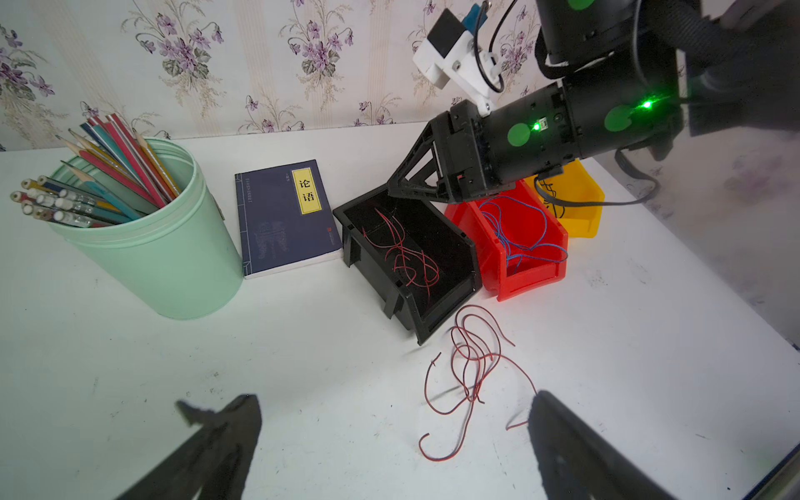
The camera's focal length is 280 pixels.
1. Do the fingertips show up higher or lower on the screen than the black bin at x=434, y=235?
Lower
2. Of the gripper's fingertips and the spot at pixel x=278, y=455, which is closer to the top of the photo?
The gripper's fingertips
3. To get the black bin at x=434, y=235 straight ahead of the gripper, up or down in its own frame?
Down
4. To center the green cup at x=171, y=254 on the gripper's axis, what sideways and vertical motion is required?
19.6cm left, 2.9cm down
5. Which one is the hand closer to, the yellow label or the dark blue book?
The dark blue book
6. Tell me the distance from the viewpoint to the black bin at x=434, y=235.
39.3cm
